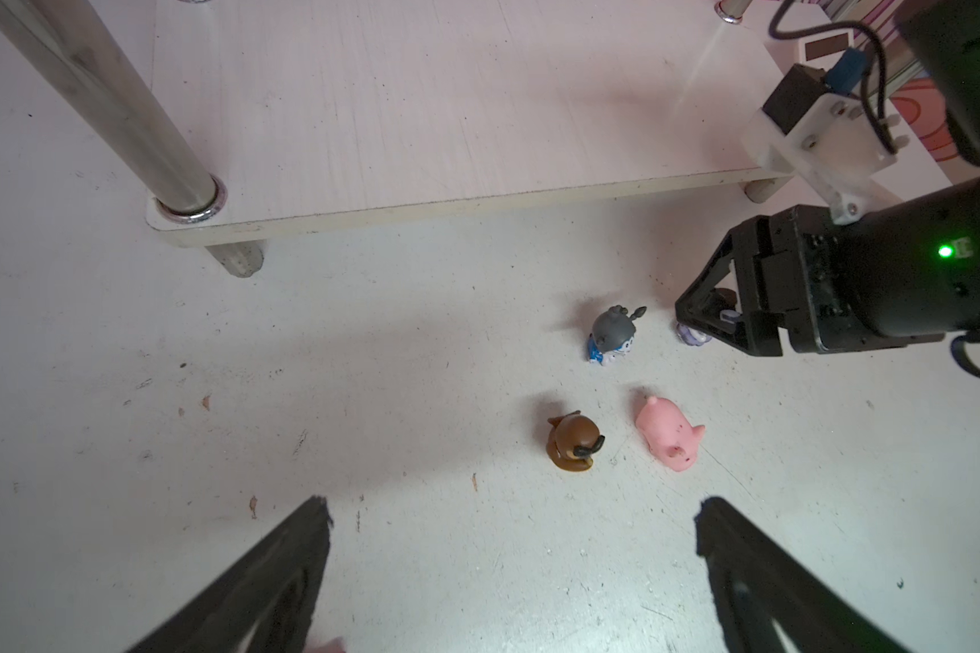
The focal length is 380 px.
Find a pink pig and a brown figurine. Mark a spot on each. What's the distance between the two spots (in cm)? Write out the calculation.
Pink pig: at (671, 438), depth ≈ 25.1 cm
Brown figurine: at (576, 440), depth ≈ 22.0 cm
Offset in the image plane ≈ 6.8 cm
Depth offset = 25.1 - 22.0 = 3.1 cm
Total distance = √(offset in the image plane² + depth offset²) = √(6.8² + 3.1²) = 7.5 cm
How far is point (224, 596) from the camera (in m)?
0.064
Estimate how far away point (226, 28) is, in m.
0.244
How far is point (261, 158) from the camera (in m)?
0.216
